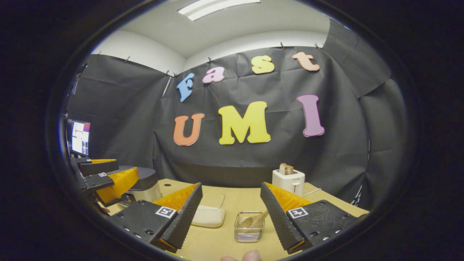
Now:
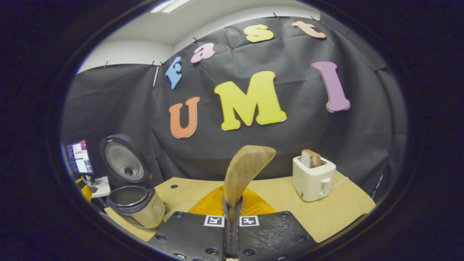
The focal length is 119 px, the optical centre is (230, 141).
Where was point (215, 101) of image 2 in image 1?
[217, 120]
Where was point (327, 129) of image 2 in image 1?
[303, 149]
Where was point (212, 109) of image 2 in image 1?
[213, 126]
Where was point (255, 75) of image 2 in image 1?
[251, 103]
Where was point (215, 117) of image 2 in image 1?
[214, 133]
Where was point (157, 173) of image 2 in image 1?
hidden
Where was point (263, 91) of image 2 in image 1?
[255, 117]
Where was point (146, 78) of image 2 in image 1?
[158, 85]
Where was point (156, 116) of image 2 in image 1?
[162, 122]
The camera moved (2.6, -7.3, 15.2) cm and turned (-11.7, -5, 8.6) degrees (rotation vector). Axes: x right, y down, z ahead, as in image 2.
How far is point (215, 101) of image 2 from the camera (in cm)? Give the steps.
Match in image 1: (217, 120)
Lens distortion: too large to triangulate
Estimated depth ≈ 68.4 cm
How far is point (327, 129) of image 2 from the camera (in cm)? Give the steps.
Match in image 1: (303, 149)
Lens distortion: too large to triangulate
Estimated depth ≈ 42.7 cm
